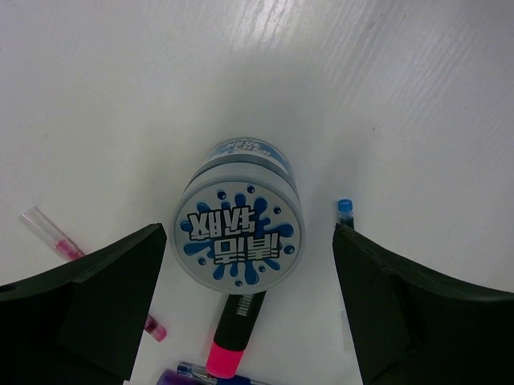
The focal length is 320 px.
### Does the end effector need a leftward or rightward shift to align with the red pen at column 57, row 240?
Left

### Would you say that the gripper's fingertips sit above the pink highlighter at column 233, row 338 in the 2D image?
Yep

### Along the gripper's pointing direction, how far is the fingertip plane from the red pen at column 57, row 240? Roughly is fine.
0.04 m

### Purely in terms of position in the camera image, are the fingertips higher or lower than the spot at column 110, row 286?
Higher

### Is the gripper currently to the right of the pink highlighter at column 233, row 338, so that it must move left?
Yep

